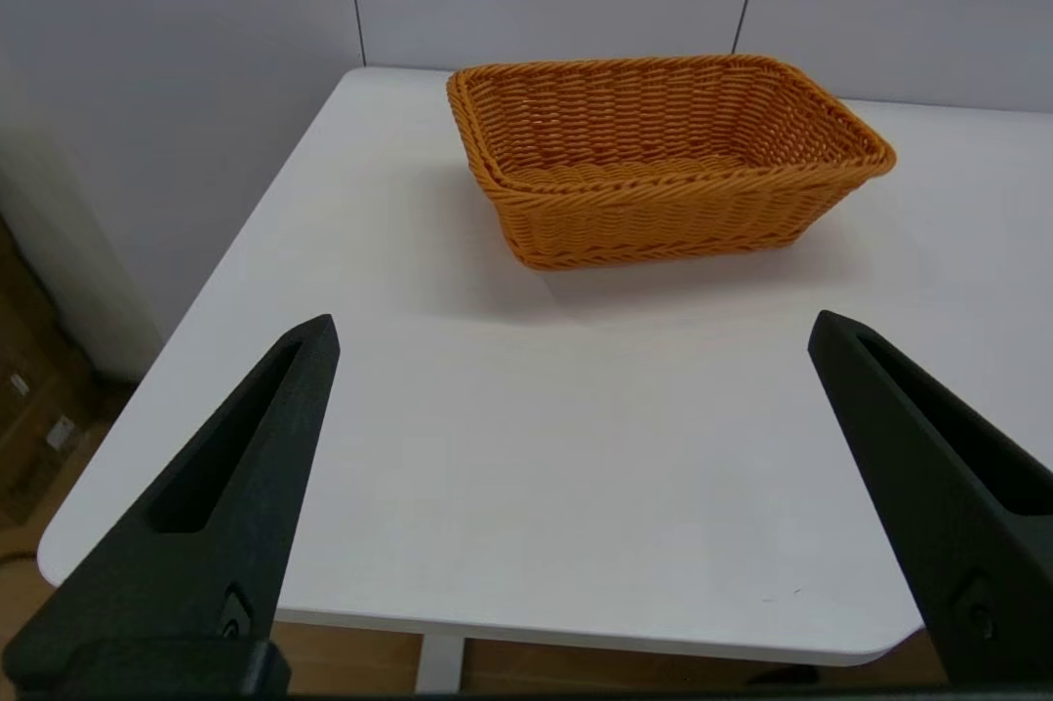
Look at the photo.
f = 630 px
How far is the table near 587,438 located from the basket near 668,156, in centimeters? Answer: Looks like 33.3 cm.
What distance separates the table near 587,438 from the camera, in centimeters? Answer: Looks like 36.6 cm.
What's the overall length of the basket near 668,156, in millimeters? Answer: 296 mm, roughly.
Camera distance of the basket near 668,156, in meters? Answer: The basket near 668,156 sits about 0.583 m away.
